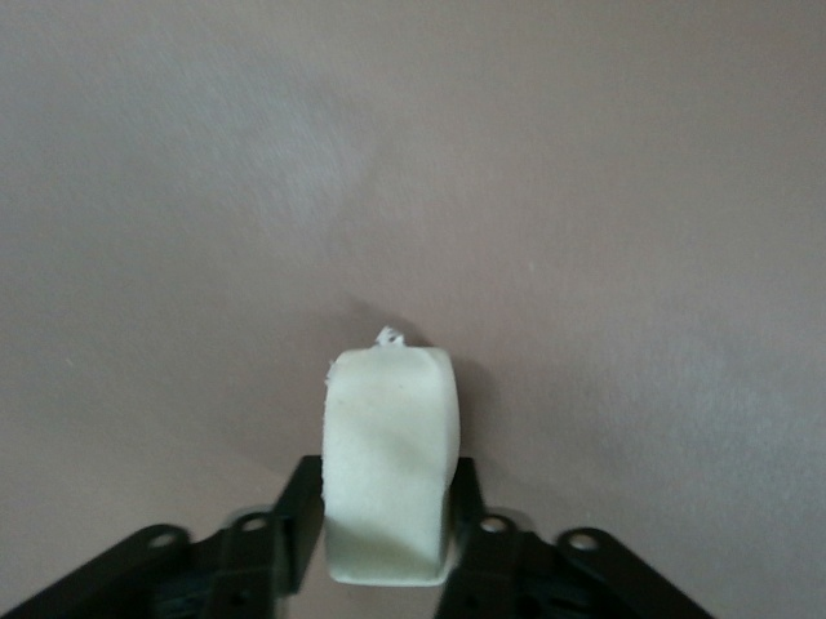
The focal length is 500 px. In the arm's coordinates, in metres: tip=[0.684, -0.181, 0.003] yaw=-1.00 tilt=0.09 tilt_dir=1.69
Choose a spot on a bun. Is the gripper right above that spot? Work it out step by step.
Bun: pixel (390, 466)
Spot straight below the gripper: (385, 504)
Gap right in the image ≈ 0.007 m
Gap up in the image ≈ 0.023 m
Image right, in the arm's axes = (cos(yaw), sin(yaw)) = (cos(-1.00), sin(-1.00)) = (0.540, -0.841)
Image up, in the arm's axes = (-sin(yaw), cos(yaw)) = (0.841, 0.540)
Move = gap right * image right + gap up * image up = 0.007 * (0.540, -0.841) + 0.023 * (0.841, 0.540) = (0.023, 0.007) m
Goal = tip + move = (0.684, -0.181) + (0.023, 0.007) = (0.707, -0.174) m
Length of the move = sqrt(0.023^2 + 0.007^2) = 0.024 m
Lined up (within 0.02 m)? 0.024 >= 0.02, so no
